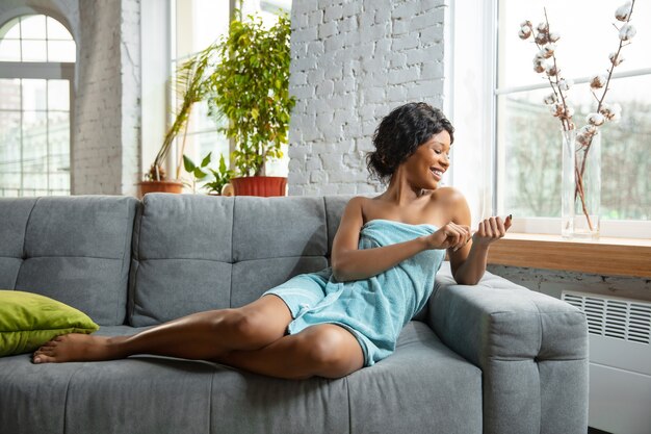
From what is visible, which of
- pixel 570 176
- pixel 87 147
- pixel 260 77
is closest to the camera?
pixel 570 176

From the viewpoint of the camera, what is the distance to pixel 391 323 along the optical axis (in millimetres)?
1613

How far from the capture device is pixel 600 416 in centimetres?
208

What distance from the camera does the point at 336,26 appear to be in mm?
3172

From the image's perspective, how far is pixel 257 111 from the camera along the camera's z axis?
354cm

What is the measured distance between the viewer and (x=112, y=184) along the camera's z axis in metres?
4.92

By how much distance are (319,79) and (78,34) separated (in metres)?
3.22

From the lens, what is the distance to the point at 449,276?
6.43 ft

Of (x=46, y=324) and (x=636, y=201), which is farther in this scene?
(x=636, y=201)

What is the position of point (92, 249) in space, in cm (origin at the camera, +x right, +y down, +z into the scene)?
(-78, 11, 199)

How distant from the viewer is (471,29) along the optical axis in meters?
2.81

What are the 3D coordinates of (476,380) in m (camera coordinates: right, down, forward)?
(0.37, 0.40, 1.47)

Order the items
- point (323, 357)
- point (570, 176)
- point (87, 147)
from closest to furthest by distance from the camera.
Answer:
point (323, 357) < point (570, 176) < point (87, 147)

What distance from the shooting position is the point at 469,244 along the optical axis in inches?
72.6

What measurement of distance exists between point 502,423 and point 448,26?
6.10ft

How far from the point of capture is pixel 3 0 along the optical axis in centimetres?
563

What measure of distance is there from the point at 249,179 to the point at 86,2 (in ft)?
9.84

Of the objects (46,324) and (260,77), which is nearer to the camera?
(46,324)

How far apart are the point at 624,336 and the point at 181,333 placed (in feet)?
4.88

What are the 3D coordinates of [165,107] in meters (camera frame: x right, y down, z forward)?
(-1.35, -0.93, 5.08)

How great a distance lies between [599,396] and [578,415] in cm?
68

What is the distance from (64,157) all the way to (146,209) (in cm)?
405

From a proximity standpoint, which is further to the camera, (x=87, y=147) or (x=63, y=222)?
(x=87, y=147)
